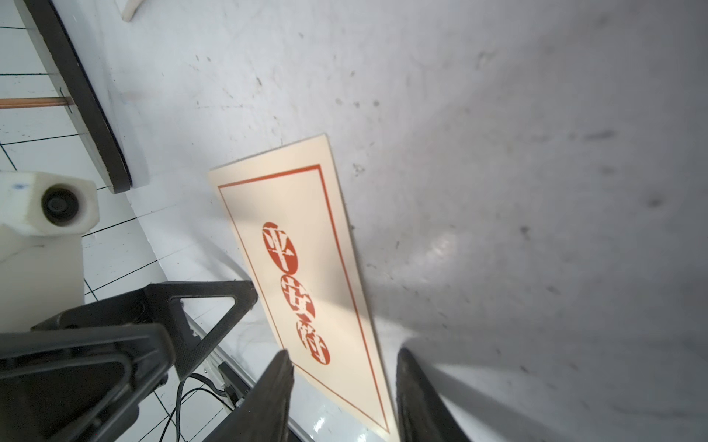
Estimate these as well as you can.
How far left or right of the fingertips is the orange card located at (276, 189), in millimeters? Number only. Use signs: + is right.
-29
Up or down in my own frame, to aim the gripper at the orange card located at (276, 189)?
up
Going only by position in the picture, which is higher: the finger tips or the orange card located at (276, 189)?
the orange card located at (276, 189)
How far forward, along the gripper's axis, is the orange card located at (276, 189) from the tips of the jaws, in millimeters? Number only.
37
